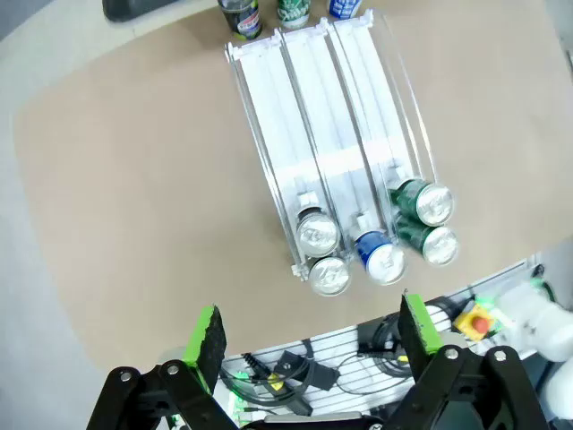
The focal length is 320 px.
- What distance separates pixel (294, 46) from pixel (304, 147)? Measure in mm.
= 164
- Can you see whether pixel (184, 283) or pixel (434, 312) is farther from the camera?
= pixel (434, 312)
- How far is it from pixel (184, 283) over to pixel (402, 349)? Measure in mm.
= 491
